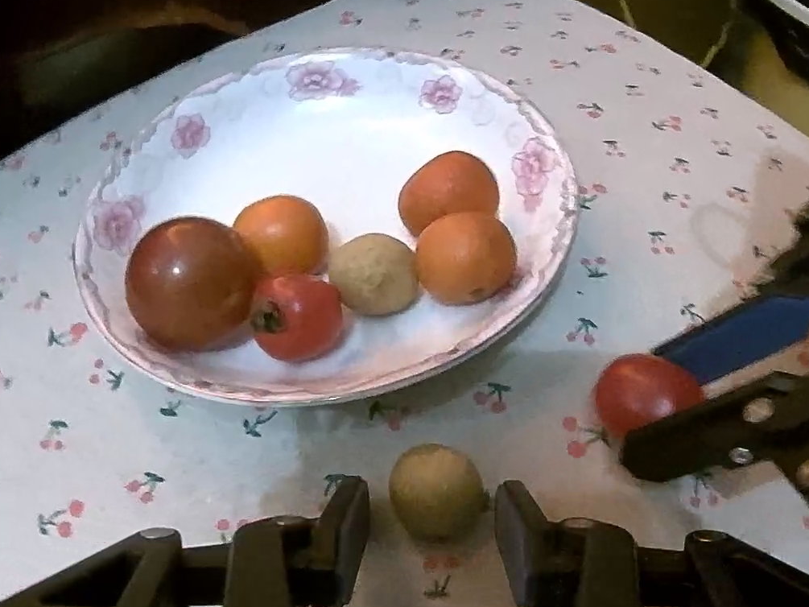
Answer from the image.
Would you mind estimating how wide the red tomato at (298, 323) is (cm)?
Maybe 2.8 cm.
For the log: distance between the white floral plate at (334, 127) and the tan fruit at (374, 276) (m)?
I get 0.110 m.
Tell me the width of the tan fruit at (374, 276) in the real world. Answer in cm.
About 2.7 cm.
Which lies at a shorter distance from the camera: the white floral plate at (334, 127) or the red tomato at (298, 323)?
The red tomato is nearer.
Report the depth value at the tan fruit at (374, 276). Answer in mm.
Around 184 mm.
